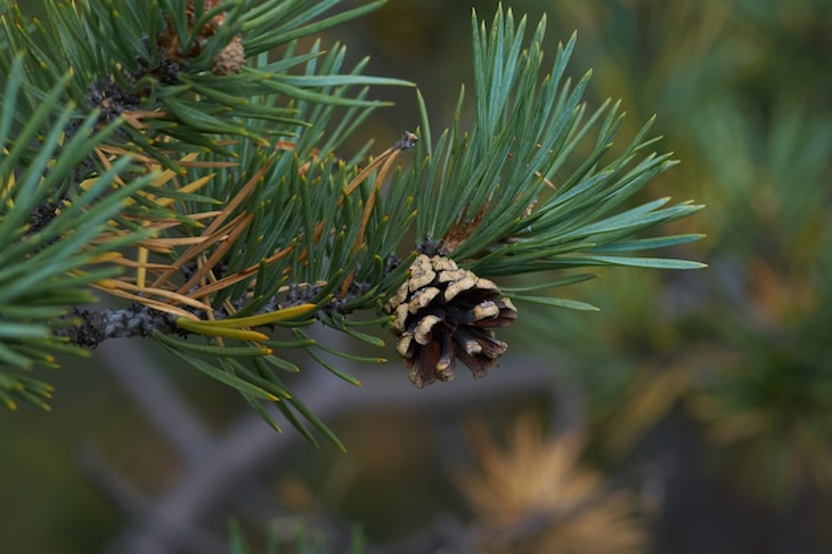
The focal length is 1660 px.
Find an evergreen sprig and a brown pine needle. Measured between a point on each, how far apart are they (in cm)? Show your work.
Evergreen sprig: pixel (530, 173), depth ≈ 53.2 cm
Brown pine needle: pixel (217, 254), depth ≈ 52.2 cm
Offset in the image plane ≈ 10.3 cm
Depth offset = 53.2 − 52.2 = 1.0 cm
Total distance = √(offset in the image plane² + depth offset²) = √(10.3² + 1.0²) = 10.3 cm
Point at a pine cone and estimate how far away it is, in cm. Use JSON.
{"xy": [447, 320], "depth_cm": 51.3}
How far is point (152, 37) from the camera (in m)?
0.472
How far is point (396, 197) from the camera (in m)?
0.543
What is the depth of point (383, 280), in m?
0.524
